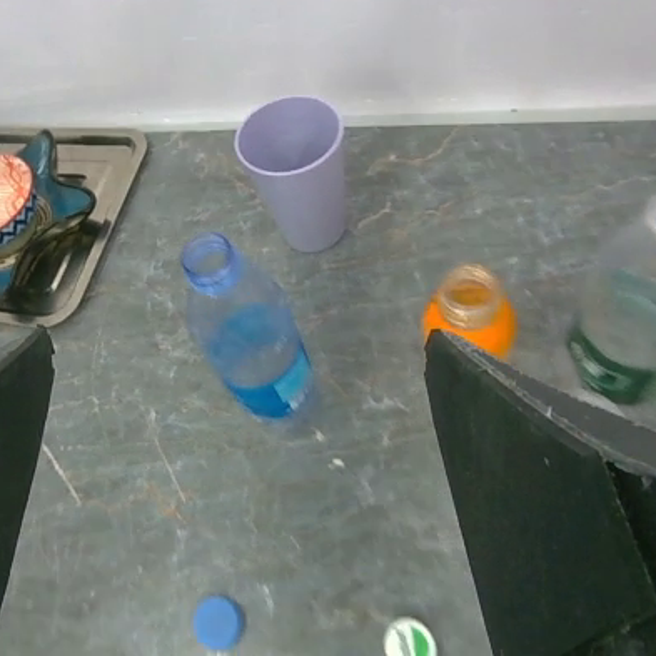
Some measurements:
Q: From the camera's view, which side of the orange bottle @ 471,306 faces away from the cup, left or right, so a sideways reach there won't hit the cup?
A: right
Q: Which piece, left or right, would the cup land in if the picture were sliced top to bottom at a point between the cup and the orange bottle @ 471,306?
A: left
Q: If a horizontal line sweeps up the photo from its bottom edge, which would it touch first, the blue bottle @ 241,322 or the blue cap @ 219,618?
A: the blue cap
Q: Would nudging the camera leftward bring the blue cap @ 219,618 closer to the middle of the view?
A: yes
Q: Measuring in pixels up from the bottom edge of the photo, is the blue cap @ 219,618 at a greater height than the cup?
A: no
Q: Suppose two copies of the blue cap @ 219,618 slid sideways at the same speed in opposite directions. Which way, left or right, is the one that exits the photo first going?
A: left
